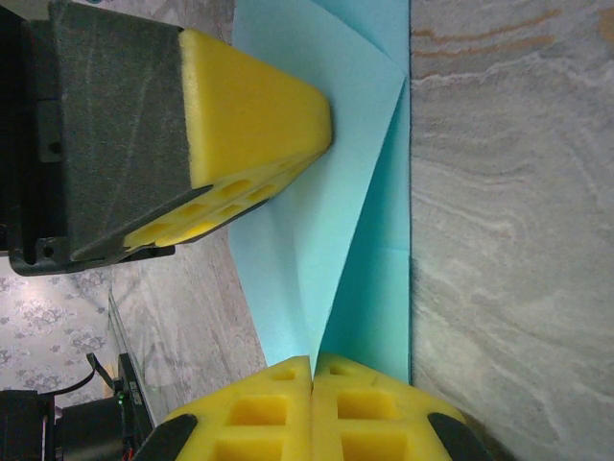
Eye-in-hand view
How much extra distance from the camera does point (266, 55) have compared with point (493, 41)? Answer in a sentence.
How much farther point (266, 55) is than point (493, 41) from the camera: 60 mm.
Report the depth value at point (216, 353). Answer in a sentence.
The distance from the camera to point (216, 353) is 186 mm.
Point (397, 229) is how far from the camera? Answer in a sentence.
Point (397, 229) sits 82 mm from the camera.
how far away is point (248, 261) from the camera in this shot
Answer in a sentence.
Looking through the camera, point (248, 261) is about 149 mm away.
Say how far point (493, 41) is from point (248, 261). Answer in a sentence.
The actual distance between point (493, 41) and point (248, 261) is close to 111 mm.
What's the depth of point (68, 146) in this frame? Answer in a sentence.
From the viewpoint of this photo, point (68, 146) is 83 mm away.
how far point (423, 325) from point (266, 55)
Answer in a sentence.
Point (423, 325) and point (266, 55) sit about 98 mm from each other.
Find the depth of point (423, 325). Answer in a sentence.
Measured from the camera, point (423, 325) is 78 mm away.
